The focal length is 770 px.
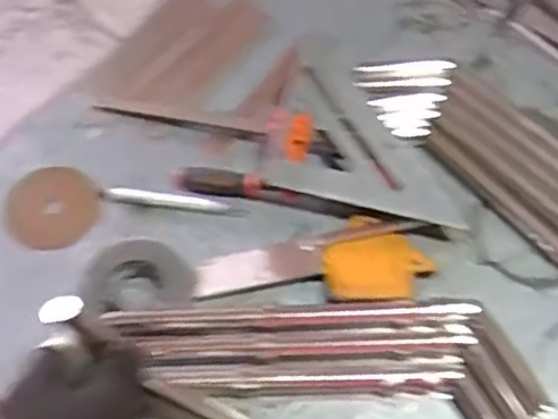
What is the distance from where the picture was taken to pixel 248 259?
658 mm

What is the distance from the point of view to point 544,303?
0.666m

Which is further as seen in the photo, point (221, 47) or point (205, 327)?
point (221, 47)

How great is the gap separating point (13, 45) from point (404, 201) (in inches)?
61.08

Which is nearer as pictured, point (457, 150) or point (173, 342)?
point (173, 342)

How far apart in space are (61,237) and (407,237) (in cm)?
30.4

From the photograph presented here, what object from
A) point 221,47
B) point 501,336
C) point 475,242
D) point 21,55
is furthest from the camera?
point 21,55

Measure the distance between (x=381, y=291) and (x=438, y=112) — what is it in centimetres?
20.2

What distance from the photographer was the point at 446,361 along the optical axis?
2.026 ft

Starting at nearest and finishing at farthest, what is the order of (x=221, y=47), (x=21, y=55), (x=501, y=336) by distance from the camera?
(x=501, y=336) < (x=221, y=47) < (x=21, y=55)

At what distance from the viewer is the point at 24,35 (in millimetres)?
1995

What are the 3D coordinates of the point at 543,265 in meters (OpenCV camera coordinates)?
(0.237, 0.050, 0.687)

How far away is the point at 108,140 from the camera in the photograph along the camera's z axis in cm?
75.5

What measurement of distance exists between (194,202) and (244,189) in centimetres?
4.7

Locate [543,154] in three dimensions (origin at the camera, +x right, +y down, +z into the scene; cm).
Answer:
(25.2, -5.2, 72.6)

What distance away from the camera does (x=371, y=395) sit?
62.1 cm

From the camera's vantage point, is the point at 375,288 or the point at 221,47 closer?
the point at 375,288

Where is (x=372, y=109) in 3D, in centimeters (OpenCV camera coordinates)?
(9.0, -9.6, 74.0)

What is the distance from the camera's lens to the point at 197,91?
30.12 inches

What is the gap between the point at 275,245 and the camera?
2.225ft

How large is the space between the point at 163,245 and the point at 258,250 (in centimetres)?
8.7

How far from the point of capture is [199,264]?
679mm

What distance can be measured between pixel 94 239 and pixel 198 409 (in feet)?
0.640
